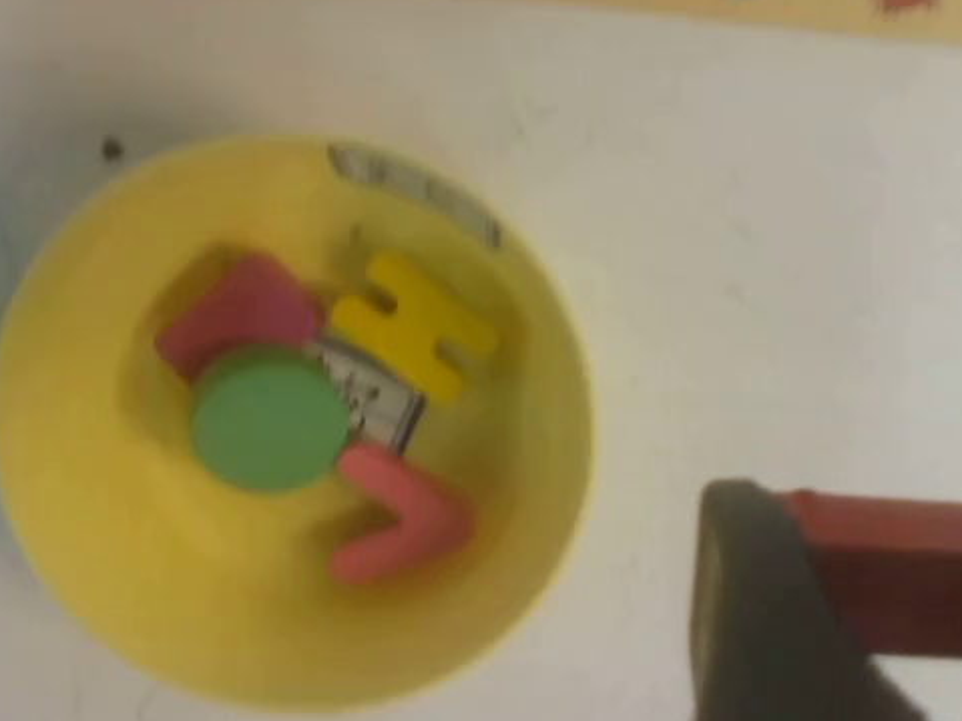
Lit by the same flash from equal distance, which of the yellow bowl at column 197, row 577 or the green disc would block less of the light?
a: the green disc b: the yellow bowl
a: the green disc
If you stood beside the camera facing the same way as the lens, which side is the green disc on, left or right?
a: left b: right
a: left
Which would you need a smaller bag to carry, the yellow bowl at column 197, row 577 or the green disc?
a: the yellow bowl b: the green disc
b: the green disc
